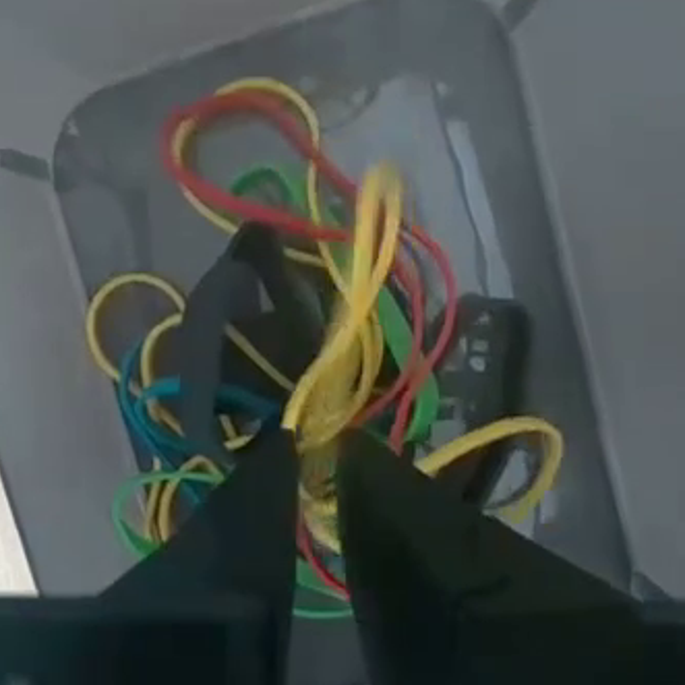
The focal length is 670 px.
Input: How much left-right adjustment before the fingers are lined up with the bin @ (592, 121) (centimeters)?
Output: Roughly 7 centimeters to the right for the bin @ (592, 121).
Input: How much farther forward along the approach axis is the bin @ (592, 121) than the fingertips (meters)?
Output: Around 0.07 meters forward.
